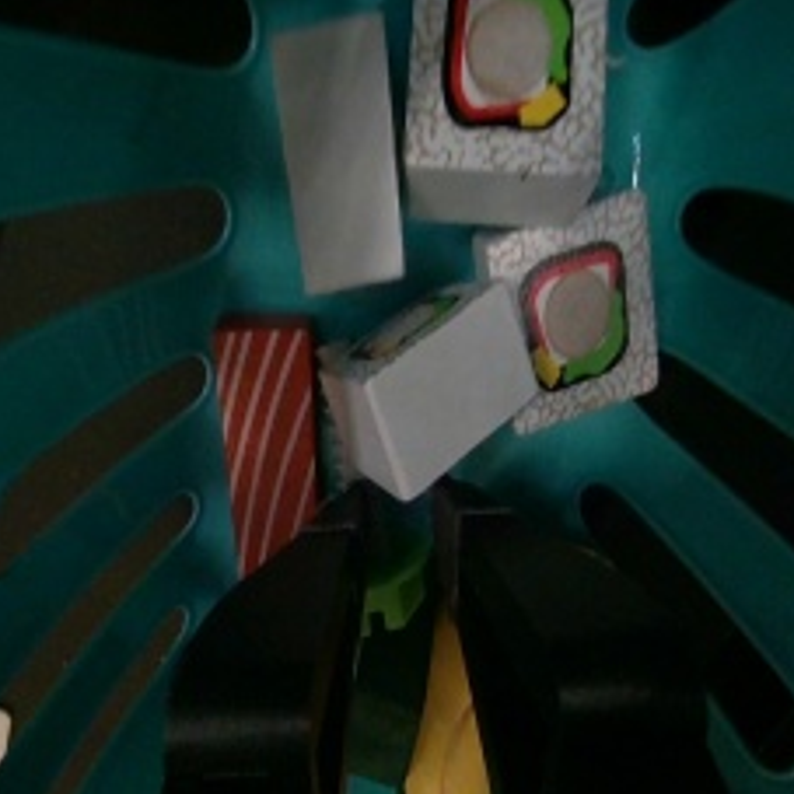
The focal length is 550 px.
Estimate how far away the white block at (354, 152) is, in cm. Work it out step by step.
True size: about 2.3 cm
Opposite edges: (287, 160), (392, 148)
Size in the image = sqrt((392 - 287)^2 + (160 - 148)^2) = 106 px
Distance from the camera = focal length * true size / size in the image = 550 * 2.3 / 106 = 11.9 cm
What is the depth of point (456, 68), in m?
0.12
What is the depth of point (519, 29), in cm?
11.2
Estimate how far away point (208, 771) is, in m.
0.07
